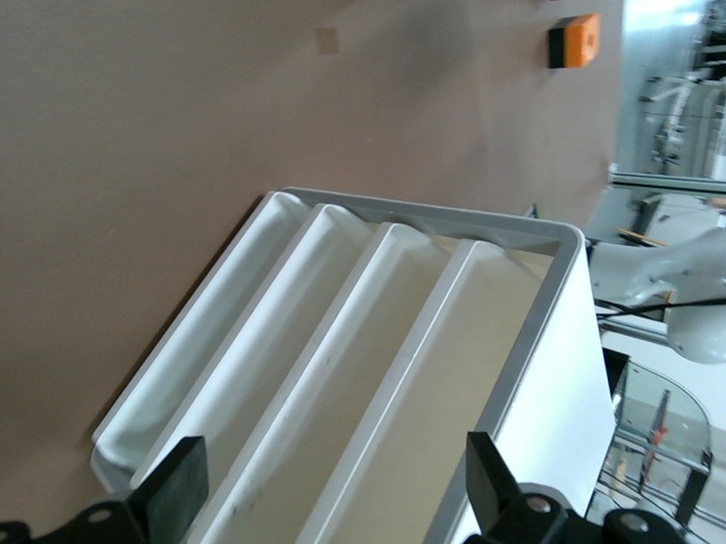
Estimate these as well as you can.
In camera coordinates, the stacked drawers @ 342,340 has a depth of 0.310m.
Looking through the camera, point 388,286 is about 0.326m away.
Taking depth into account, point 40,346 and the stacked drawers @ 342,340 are 0.213m apart.
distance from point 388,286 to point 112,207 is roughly 0.212m
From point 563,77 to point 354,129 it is 0.649m.
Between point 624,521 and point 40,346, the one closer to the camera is point 624,521.
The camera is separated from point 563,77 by 0.911m.
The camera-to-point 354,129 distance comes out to 0.491m.
